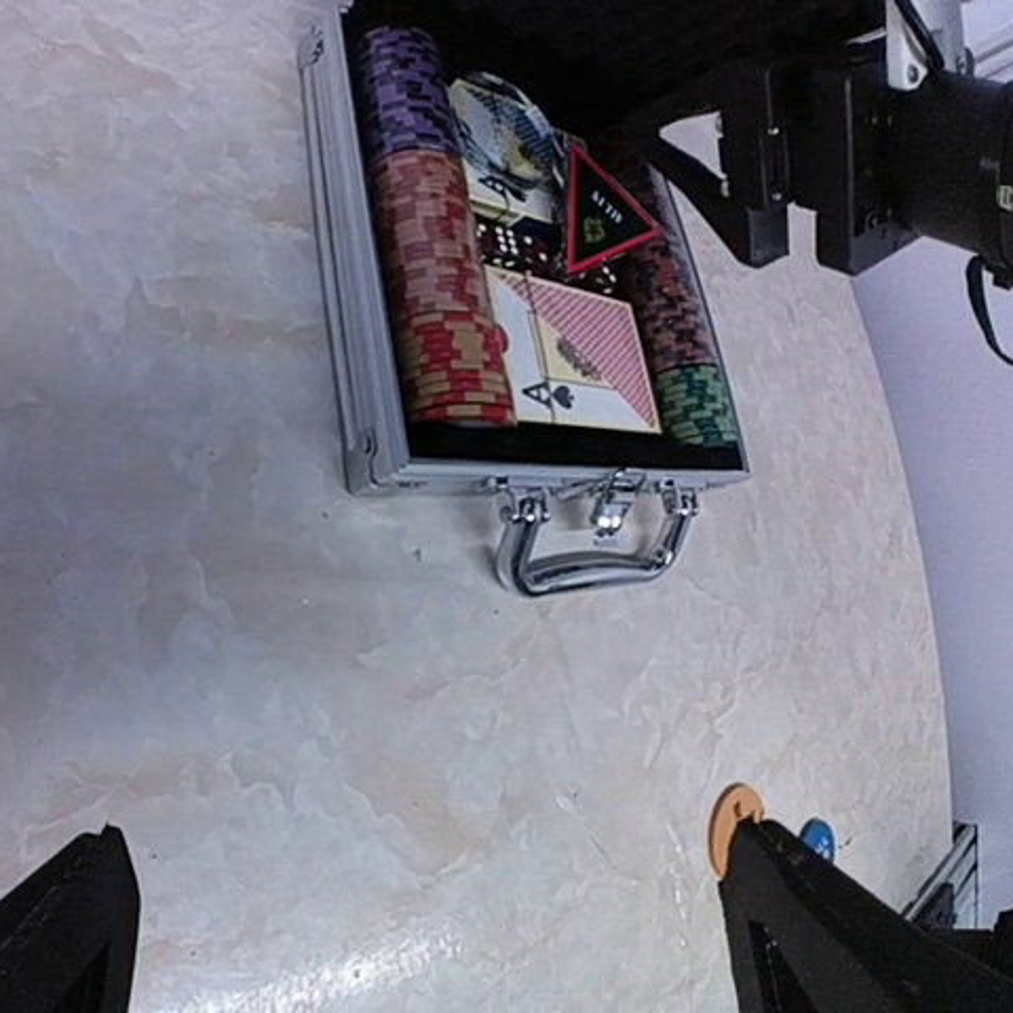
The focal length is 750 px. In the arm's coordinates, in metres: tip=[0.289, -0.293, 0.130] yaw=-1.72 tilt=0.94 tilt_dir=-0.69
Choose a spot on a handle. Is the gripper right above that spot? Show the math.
Handle: pixel (572, 570)
Spot straight below the gripper: (175, 803)
Offset right in the image ≈ 0.148 m
Offset up in the image ≈ 0.082 m
Image right, in the arm's axes = (cos(yaw), sin(yaw)) = (cos(-1.72), sin(-1.72)) = (-0.149, -0.989)
Image up, in the arm's axes = (-sin(yaw), cos(yaw)) = (0.989, -0.149)
Move = offset right * image right + offset up * image up = 0.148 * (-0.149, -0.989) + 0.082 * (0.989, -0.149) = (0.059, -0.159) m
New position = tip + move = (0.289, -0.293) + (0.059, -0.159) = (0.348, -0.452) m
Distance to move = sqrt(0.059^2 + (-0.159)^2) = 0.170 m
Lined up (within 0.02 m)? 0.170 >= 0.02, so no
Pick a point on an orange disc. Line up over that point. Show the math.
Orange disc: pixel (741, 803)
Spot straight below the gripper: (175, 803)
Offset right in the image ≈ 0.273 m
Offset up in the image ≈ -0.023 m
Image right, in the arm's axes = (cos(yaw), sin(yaw)) = (cos(-1.72), sin(-1.72)) = (-0.149, -0.989)
Image up, in the arm's axes = (-sin(yaw), cos(yaw)) = (0.989, -0.149)
Move = offset right * image right + offset up * image up = 0.273 * (-0.149, -0.989) + (-0.023) * (0.989, -0.149) = (-0.063, -0.267) m
New position = tip + move = (0.289, -0.293) + (-0.063, -0.267) = (0.226, -0.560) m
Distance to move = sqrt((-0.063)^2 + (-0.267)^2) = 0.274 m
Lined up to begin with (within 0.02 m)? 0.274 >= 0.02, so no
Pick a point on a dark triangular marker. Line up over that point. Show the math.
Dark triangular marker: pixel (606, 220)
Spot straight below the gripper: (175, 803)
Offset right in the image ≈ 0.167 m
Offset up in the image ≈ 0.244 m
Image right, in the arm's axes = (cos(yaw), sin(yaw)) = (cos(-1.72), sin(-1.72)) = (-0.149, -0.989)
Image up, in the arm's axes = (-sin(yaw), cos(yaw)) = (0.989, -0.149)
Move = offset right * image right + offset up * image up = 0.167 * (-0.149, -0.989) + 0.244 * (0.989, -0.149) = (0.216, -0.202) m
New position = tip + move = (0.289, -0.293) + (0.216, -0.202) = (0.505, -0.495) m
Distance to move = sqrt(0.216^2 + (-0.202)^2) = 0.296 m
Lined up to begin with (within 0.02 m)? 0.296 >= 0.02, so no
